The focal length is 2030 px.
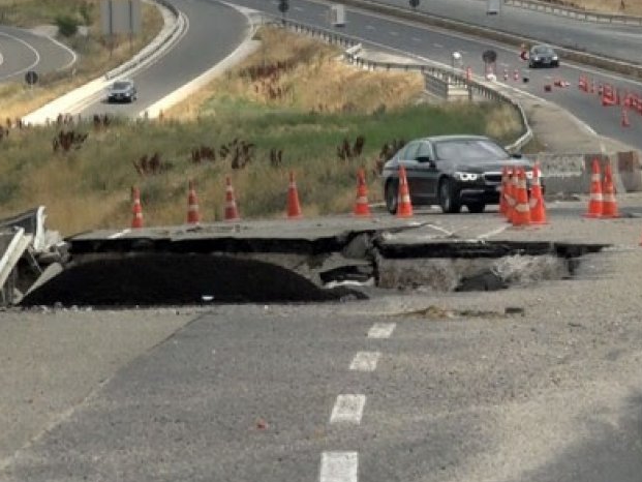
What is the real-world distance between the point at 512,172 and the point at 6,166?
71.3 feet

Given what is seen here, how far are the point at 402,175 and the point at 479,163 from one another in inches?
75.2

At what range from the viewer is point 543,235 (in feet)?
70.8

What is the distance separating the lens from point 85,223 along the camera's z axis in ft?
110

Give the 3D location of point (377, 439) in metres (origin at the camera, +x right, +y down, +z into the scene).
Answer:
(0.26, 0.91, 9.38)

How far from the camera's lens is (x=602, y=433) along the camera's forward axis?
31.0 ft

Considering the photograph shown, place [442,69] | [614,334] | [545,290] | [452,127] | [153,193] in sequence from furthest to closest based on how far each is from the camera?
[442,69] > [452,127] > [153,193] > [545,290] > [614,334]

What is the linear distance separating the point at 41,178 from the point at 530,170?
56.2 feet

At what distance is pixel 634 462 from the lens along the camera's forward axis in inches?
347

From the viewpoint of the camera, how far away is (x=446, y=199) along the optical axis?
29420 mm

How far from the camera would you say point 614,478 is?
8518 mm

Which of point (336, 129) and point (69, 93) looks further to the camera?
point (69, 93)

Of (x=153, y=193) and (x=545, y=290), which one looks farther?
(x=153, y=193)

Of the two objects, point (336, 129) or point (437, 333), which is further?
point (336, 129)

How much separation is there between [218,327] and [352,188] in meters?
22.4

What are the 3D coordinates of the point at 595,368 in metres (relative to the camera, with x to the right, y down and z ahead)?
(1.54, 0.72, 11.35)

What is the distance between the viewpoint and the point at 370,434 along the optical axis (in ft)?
31.1

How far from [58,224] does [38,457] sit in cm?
2444

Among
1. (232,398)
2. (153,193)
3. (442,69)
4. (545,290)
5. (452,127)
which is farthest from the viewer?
(442,69)

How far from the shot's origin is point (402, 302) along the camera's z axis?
15765 millimetres

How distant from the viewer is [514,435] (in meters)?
9.41

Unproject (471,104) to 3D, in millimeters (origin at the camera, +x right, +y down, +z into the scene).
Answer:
(4212, -3794, 56482)

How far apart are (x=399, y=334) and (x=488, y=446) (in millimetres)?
3882
